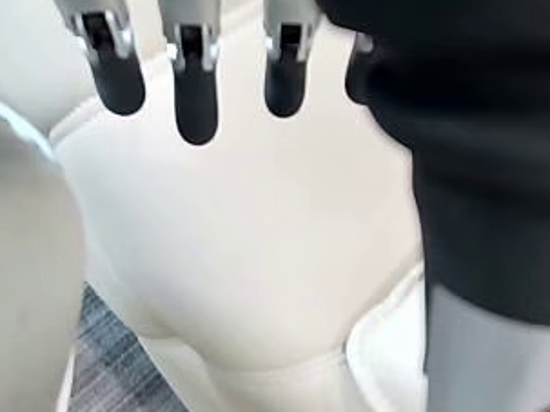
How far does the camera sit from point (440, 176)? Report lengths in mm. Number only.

66

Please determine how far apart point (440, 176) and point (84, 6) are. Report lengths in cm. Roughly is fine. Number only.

10

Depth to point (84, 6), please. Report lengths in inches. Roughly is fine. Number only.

5

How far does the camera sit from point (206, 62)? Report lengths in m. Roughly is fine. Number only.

0.17

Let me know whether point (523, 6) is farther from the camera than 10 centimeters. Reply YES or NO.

NO

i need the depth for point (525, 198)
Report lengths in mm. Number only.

59

